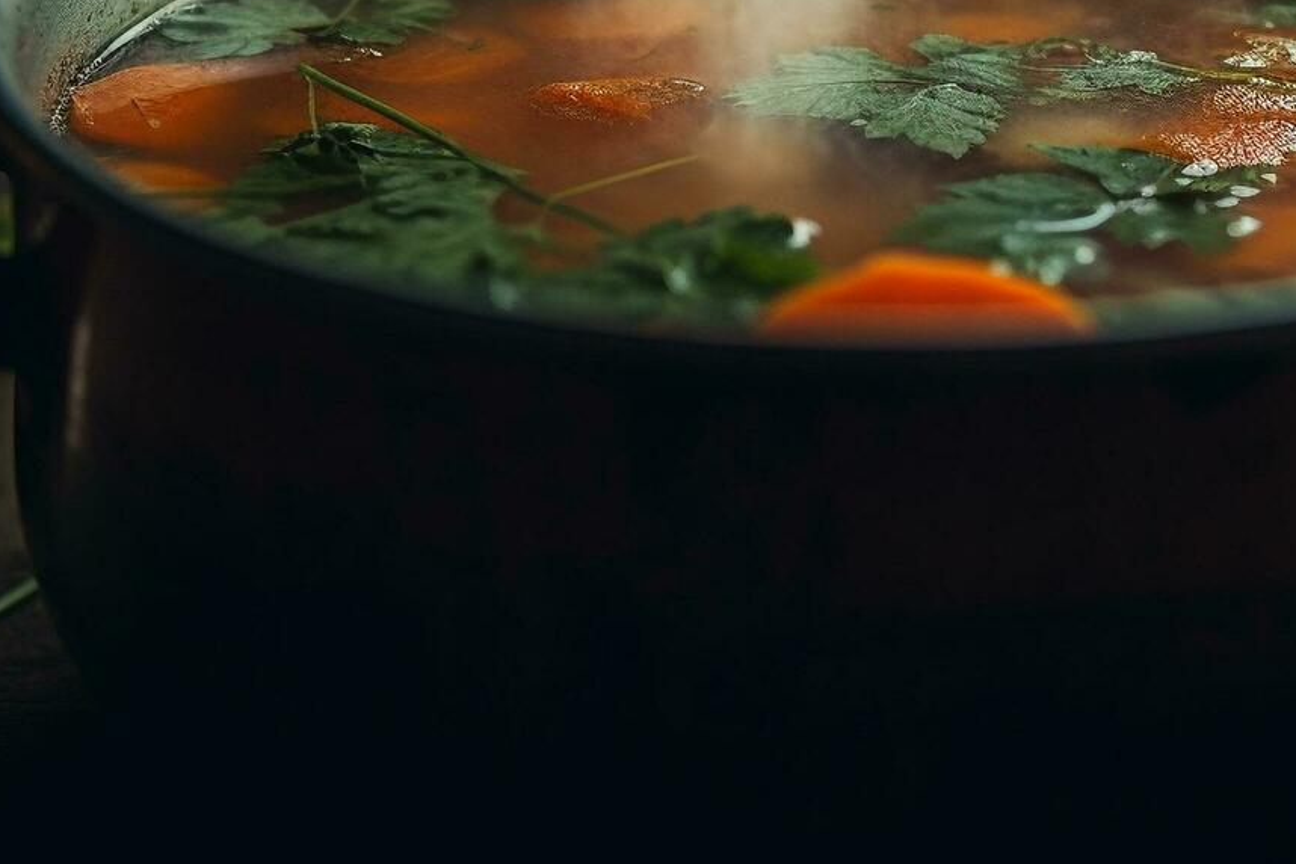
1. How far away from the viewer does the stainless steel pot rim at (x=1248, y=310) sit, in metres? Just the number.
0.362
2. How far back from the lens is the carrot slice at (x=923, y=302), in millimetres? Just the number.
418
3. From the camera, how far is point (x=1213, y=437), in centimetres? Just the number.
37.1
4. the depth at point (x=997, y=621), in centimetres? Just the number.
37.5
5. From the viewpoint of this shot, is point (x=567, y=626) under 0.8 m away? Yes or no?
yes
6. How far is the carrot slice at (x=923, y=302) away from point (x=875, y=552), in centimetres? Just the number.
5.4
